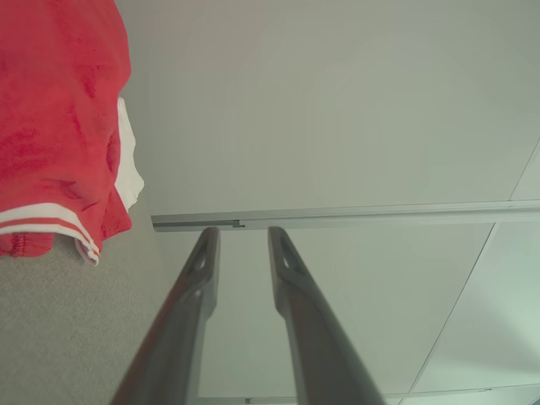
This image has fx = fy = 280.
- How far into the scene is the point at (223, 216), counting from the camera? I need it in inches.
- Close to 29.6 in.
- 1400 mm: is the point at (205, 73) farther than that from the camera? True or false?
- false
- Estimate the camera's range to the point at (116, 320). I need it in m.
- Approximately 0.259 m.
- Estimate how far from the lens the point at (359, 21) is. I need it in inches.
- Close to 21.6 in.
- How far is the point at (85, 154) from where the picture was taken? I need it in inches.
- It's roughly 5.6 in from the lens.
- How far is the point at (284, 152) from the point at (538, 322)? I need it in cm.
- I'd say 131.6 cm.
